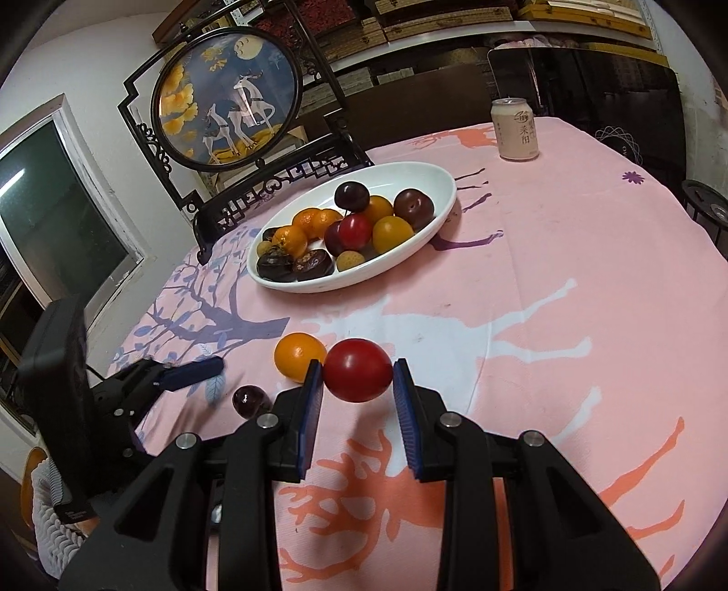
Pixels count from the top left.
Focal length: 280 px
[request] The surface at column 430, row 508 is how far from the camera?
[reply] About 106 millimetres from the camera.
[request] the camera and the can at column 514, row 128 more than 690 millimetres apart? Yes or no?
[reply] No.
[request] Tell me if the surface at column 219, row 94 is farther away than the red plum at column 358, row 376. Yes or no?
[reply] Yes.
